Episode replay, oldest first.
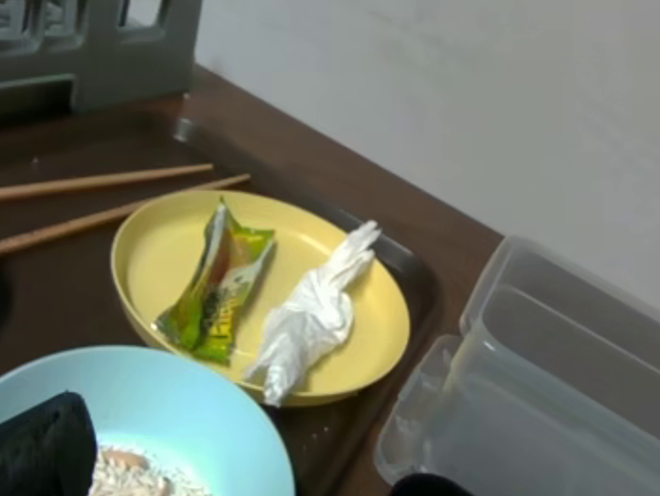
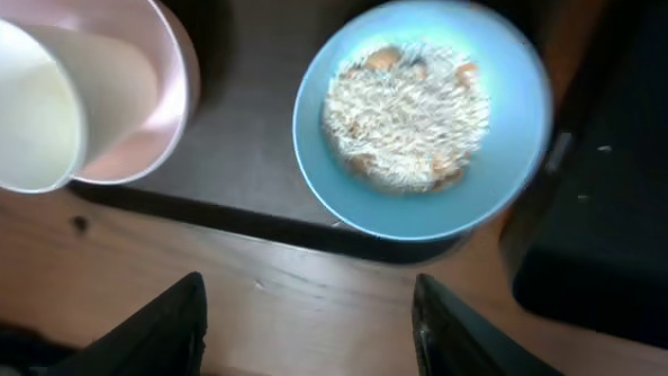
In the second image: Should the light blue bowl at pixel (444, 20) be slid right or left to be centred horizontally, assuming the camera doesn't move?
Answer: Left.
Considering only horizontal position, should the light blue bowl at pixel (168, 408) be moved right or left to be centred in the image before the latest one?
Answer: Right.
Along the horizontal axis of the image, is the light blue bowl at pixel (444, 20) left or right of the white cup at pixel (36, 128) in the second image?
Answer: Right.
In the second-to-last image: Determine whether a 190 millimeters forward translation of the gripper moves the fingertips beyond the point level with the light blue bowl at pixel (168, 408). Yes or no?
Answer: Yes.
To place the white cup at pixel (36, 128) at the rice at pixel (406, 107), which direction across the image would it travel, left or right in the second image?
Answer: Right.
